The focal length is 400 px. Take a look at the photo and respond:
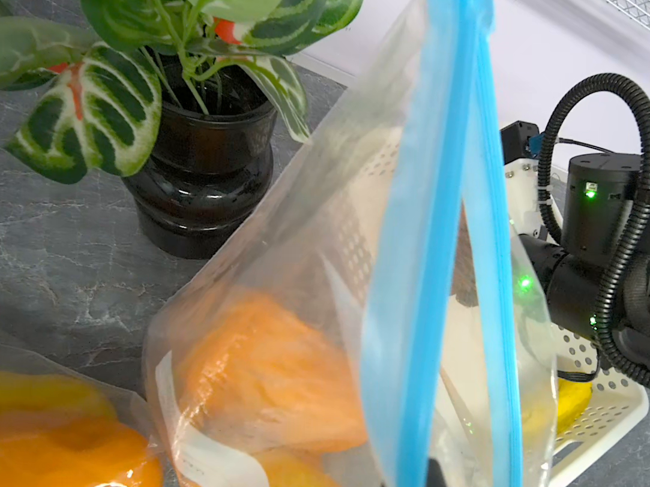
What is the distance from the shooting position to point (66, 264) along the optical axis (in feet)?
1.176

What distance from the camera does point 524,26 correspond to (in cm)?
44.6

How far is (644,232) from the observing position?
0.636ft

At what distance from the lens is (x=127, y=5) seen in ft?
0.483

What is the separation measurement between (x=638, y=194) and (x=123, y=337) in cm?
36.7

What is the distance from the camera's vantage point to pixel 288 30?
0.179 metres

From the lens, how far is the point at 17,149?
0.157 meters

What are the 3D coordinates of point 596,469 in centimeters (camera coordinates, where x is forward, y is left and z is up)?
(40.9, -31.3, -24.5)

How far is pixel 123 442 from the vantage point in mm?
246

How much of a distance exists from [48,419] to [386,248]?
256 mm

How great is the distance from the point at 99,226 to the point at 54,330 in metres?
0.083

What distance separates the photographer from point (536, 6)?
0.426 meters

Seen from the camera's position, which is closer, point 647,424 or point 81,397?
point 81,397

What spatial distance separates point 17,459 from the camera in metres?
0.224

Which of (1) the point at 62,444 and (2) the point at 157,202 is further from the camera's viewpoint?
(2) the point at 157,202

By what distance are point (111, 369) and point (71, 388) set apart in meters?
0.051

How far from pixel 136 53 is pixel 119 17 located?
3.6cm

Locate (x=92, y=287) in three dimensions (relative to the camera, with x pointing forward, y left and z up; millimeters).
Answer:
(357, 175, -33)

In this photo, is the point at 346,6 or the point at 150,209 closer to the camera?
the point at 346,6

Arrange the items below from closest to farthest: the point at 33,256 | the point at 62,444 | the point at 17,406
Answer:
the point at 62,444 < the point at 17,406 < the point at 33,256

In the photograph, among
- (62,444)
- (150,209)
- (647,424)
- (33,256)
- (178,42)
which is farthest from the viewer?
(647,424)

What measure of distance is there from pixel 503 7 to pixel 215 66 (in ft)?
1.311

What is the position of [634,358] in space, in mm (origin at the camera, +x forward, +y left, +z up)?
(195, -172, -61)
